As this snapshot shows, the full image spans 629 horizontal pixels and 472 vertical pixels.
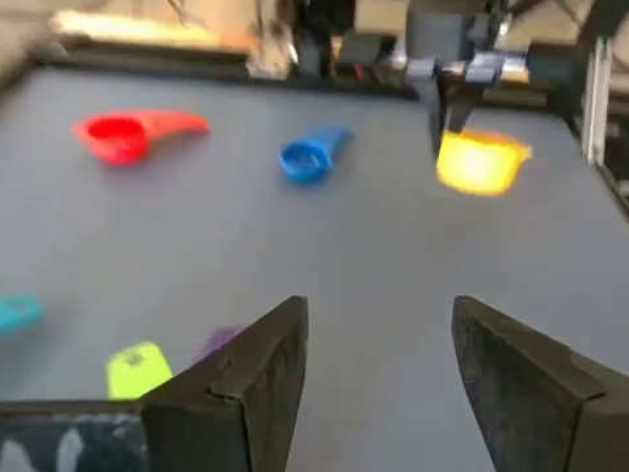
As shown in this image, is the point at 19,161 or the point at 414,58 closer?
the point at 414,58

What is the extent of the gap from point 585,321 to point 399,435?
0.633 feet

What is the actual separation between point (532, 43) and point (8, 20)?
3.13m

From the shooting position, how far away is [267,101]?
54.3cm

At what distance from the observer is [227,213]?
0.40 m

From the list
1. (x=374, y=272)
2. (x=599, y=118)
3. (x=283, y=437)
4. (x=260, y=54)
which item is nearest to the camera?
(x=283, y=437)

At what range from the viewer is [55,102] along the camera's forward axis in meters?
0.51

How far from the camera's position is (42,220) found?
1.259 ft

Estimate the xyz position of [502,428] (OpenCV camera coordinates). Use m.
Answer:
(0.036, 0.036, 0.077)

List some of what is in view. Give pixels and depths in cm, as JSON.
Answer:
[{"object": "yellow cup", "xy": [481, 163], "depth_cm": 31.5}]

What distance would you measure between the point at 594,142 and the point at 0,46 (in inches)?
111.44

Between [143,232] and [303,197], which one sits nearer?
[143,232]

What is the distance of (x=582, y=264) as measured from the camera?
1.255 ft

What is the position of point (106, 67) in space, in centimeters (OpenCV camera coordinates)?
(-26.6, -21.6, 56.2)

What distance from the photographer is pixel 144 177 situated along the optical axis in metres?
0.43

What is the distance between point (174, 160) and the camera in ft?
1.48

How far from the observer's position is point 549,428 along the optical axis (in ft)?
0.20

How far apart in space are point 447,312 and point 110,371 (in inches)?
9.50
